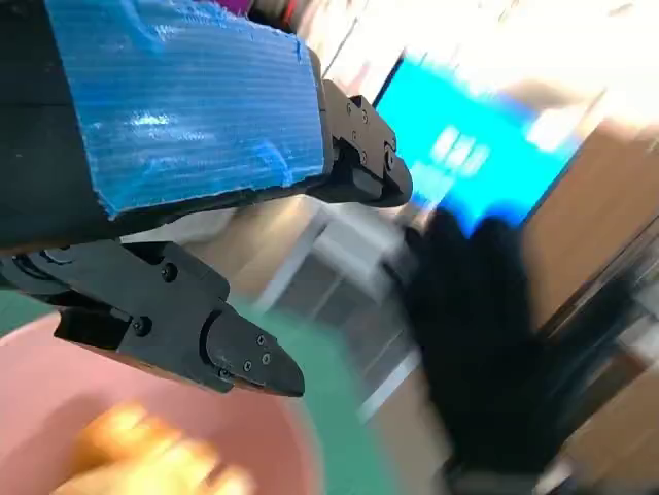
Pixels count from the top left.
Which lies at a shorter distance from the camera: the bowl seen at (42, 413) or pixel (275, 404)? The bowl seen at (42, 413)
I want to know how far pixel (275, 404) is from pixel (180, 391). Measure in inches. ~3.1 inches
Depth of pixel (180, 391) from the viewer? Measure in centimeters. ~32.3 centimeters
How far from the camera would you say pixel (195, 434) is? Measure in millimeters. ~316 millimeters
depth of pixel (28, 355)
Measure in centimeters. ~22.8 centimeters
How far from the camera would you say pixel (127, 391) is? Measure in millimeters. ~303 millimeters
